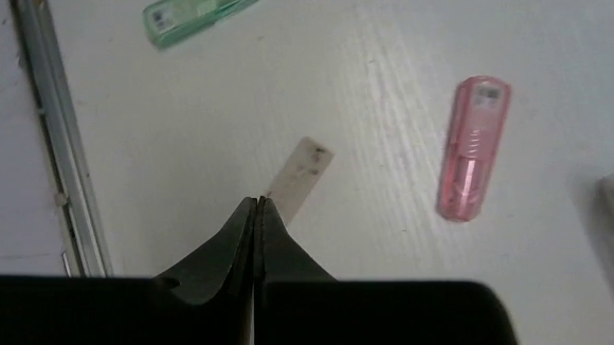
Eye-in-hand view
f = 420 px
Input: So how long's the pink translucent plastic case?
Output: Roughly 86 mm.
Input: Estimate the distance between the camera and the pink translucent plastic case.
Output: Roughly 237 mm.
